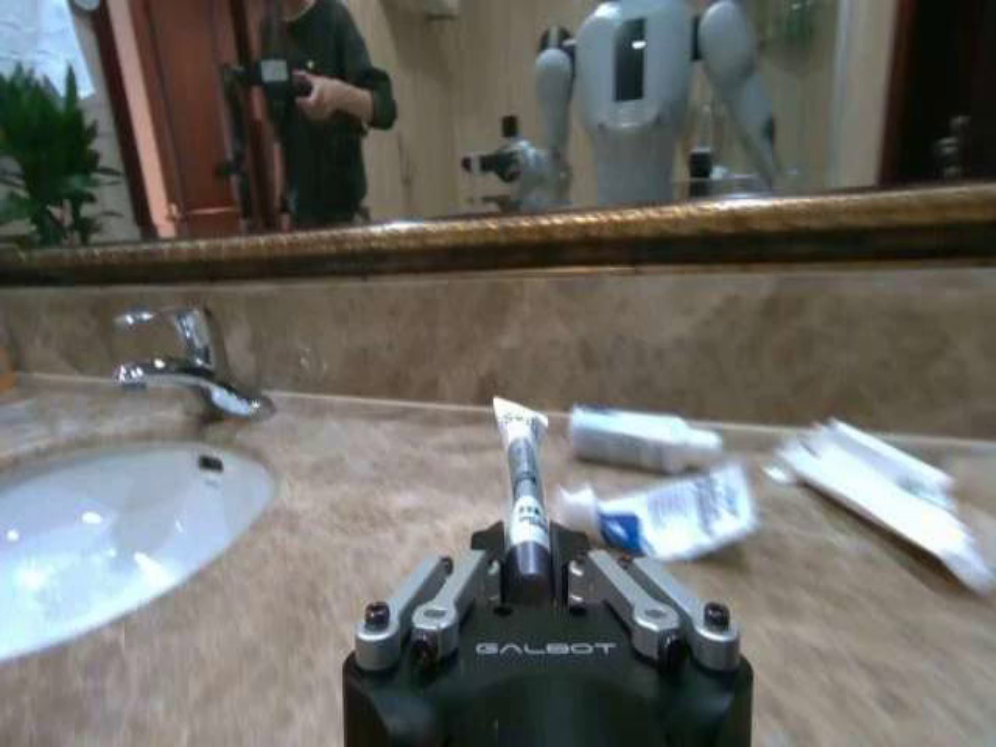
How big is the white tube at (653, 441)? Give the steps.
Real span ≈ 13.6 cm
Edges: (570, 433), (720, 449)
Apparent span = √((720 − 570)² + (449 − 433)²) = 151 px
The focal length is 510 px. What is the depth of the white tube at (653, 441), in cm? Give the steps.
Distance = focal length × real span ÷ apparent span = 510 × 13.6 ÷ 151 = 45.9 cm
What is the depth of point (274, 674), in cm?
31.6
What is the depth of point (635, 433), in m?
0.472
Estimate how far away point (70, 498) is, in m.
0.634
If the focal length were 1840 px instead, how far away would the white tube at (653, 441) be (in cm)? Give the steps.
Distance = focal length × real span ÷ apparent span = 1840 × 13.6 ÷ 151 = 165.7 cm
